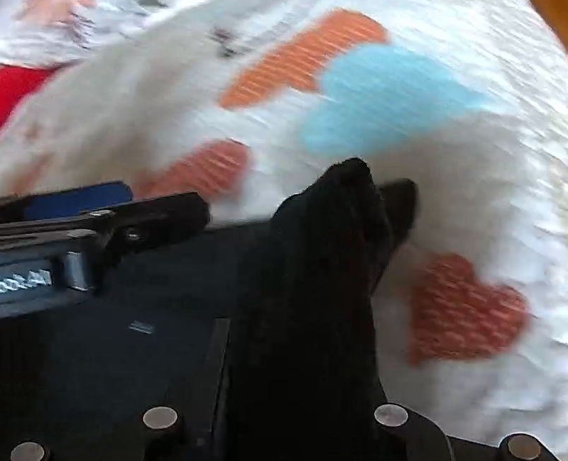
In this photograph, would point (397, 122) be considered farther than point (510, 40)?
No

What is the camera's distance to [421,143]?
190mm

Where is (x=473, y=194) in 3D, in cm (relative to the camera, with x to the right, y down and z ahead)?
(7.7, -1.4, 16.6)

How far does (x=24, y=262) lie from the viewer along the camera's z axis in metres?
0.103

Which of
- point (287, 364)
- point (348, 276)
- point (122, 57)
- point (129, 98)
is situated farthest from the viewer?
point (122, 57)

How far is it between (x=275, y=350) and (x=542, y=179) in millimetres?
138

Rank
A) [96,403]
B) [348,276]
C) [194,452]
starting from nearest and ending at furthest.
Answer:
[194,452]
[348,276]
[96,403]

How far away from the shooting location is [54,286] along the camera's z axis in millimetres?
108

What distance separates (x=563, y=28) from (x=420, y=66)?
1.180m

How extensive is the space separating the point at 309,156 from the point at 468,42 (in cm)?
12.7

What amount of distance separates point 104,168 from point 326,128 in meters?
0.198

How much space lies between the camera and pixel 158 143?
299mm

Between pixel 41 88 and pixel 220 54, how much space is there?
56.9 centimetres

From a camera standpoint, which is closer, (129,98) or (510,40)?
(510,40)

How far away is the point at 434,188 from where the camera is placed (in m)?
0.174

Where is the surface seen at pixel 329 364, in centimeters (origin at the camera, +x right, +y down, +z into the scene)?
(1.1, 3.1, 9.9)

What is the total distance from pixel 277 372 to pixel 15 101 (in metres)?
0.897

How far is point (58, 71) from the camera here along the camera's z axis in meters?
0.739

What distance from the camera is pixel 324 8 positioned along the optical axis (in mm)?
310

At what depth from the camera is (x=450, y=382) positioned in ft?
0.413

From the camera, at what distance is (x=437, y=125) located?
0.633 feet

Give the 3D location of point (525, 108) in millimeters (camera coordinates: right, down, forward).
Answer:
(124, -61, 194)

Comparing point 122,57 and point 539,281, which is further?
point 122,57
